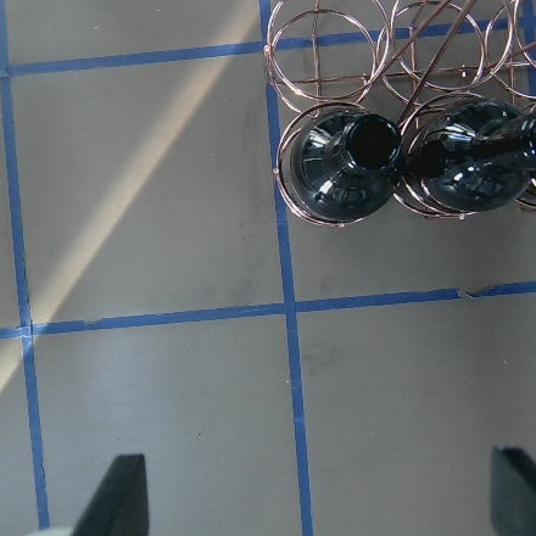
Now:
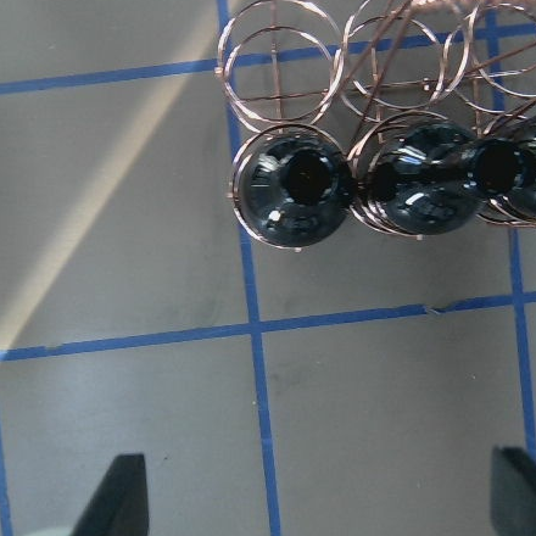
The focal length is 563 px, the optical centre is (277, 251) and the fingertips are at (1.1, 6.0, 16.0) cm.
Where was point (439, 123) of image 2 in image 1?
[485, 101]
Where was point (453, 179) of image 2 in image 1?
[508, 152]
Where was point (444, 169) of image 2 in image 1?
[493, 144]
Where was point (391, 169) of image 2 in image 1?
[440, 147]
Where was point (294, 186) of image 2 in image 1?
[358, 152]
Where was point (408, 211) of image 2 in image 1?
[455, 187]
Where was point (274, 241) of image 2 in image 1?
[320, 215]
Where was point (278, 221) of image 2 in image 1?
[328, 193]
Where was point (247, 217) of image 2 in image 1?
[294, 191]
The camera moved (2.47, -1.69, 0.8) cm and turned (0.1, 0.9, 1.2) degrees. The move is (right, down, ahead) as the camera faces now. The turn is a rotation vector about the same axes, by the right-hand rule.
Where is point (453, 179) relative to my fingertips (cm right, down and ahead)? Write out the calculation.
Match in image 1: (508, 152)
Lens distortion: small
Without the rotation = (508, 152) rotated by (-0.1, -0.9, -1.2) degrees = (496, 149)
Shift in x = 496 - 453 = 43 px
Pixels from centre = 496 - 277 = 219 px
Depth = (focal length * move right - pixels from centre * move ahead) / shift = (563 * 2.47 - 219 * 0.8) / 43 = (1390.61 - 175.2) / 43 = 1215.41 / 43 = 28.3 cm
Right of the camera = (x - centre x) * depth / focal length = (453 - 277) * 28.3 / 563 = 8.8 cm
Down from the camera = (y - centre y) * depth / focal length = (179 - 251) * 28.3 / 563 = -3.6 cm
Offset = (right, down, depth) - fingertips = (8.8, -3.6, 28.3) - (1.1, 6.0, 16.0) = (7.7, -9.6, 12.3) cm
Would closing now pinch that exact spot? no
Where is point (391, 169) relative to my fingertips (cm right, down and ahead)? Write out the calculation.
Match in image 1: (440, 147)
Lens distortion: small
Without the rotation = (440, 147) rotated by (-0.1, -0.9, -1.2) degrees = (428, 145)
Shift in x = 428 - 391 = 37 px
Pixels from centre = 428 - 277 = 151 px
Depth = (focal length * move right - pixels from centre * move ahead) / shift = (563 * 2.47 - 151 * 0.8) / 37 = (1390.61 - 120.8) / 37 = 1269.81 / 37 = 34.3 cm
Right of the camera = (x - centre x) * depth / focal length = (391 - 277) * 34.3 / 563 = 6.9 cm
Down from the camera = (y - centre y) * depth / focal length = (169 - 251) * 34.3 / 563 = -5.0 cm
Offset = (right, down, depth) - fingertips = (6.9, -5.0, 34.3) - (1.1, 6.0, 16.0) = (5.8, -11.0, 18.3) cm
Would closing now pinch that exact spot? no
